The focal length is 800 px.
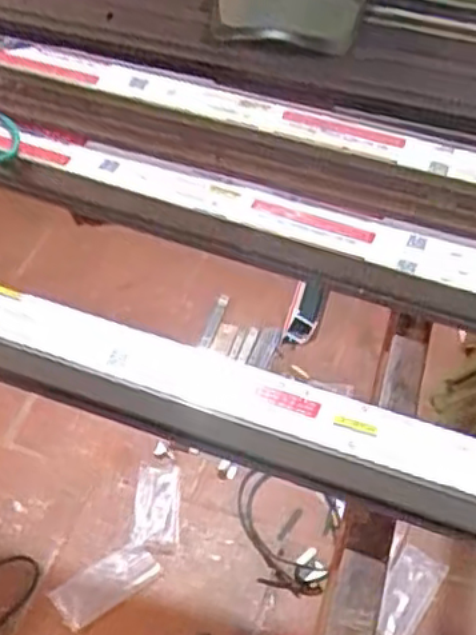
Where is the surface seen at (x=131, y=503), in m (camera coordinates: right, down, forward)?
(-0.205, 0.357, 1.505)

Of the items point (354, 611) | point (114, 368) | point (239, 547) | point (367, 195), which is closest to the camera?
point (354, 611)

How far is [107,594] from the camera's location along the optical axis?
137.7 centimetres

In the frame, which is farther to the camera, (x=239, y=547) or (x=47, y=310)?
(x=239, y=547)

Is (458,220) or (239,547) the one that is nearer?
(458,220)

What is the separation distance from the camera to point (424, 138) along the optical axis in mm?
757

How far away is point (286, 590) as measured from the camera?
1.387 meters

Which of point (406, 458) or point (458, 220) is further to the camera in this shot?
point (458, 220)

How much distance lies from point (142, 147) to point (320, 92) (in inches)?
7.50

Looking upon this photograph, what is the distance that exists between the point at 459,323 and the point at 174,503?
91.1 centimetres

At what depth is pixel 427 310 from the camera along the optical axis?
72.3cm

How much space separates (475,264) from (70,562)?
3.251 feet

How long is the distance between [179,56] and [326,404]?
0.463m

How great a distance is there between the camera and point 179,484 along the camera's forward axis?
1520 millimetres

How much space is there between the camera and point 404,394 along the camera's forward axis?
2.248 ft

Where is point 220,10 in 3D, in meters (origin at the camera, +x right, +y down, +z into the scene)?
(-0.016, -0.297, 0.835)

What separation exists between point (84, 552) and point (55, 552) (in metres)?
0.055

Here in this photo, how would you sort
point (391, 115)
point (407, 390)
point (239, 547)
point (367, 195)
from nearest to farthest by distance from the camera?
point (407, 390), point (367, 195), point (391, 115), point (239, 547)

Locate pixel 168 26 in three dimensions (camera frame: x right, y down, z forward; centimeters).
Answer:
(-7.2, -30.0, 89.0)

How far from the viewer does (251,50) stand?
2.780 feet

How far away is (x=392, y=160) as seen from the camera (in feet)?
2.434

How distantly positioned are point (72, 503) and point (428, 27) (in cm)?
104.3

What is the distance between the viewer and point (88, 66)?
2.613ft
